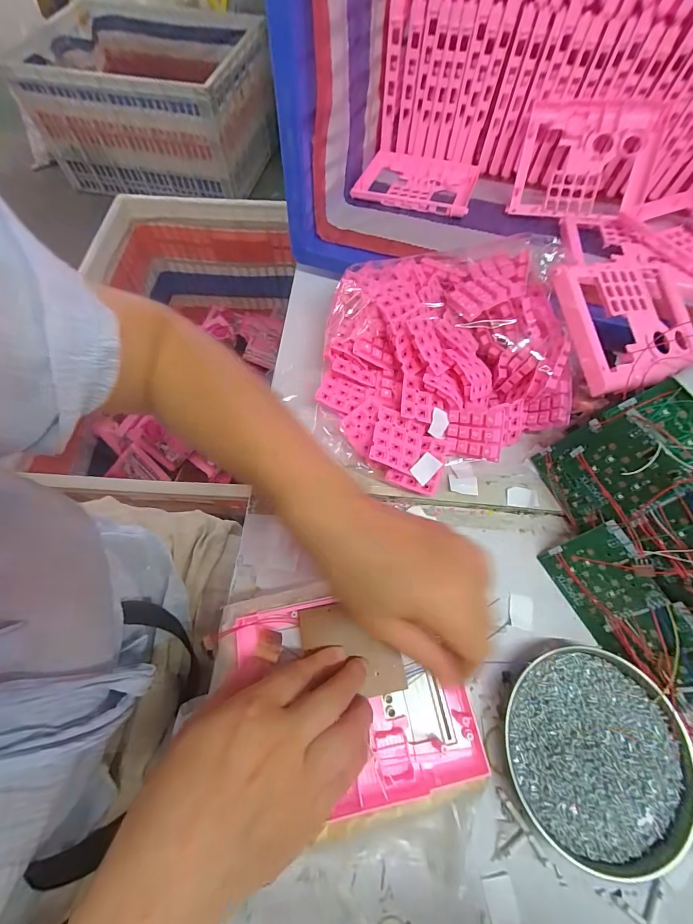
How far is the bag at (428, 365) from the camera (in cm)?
37.6
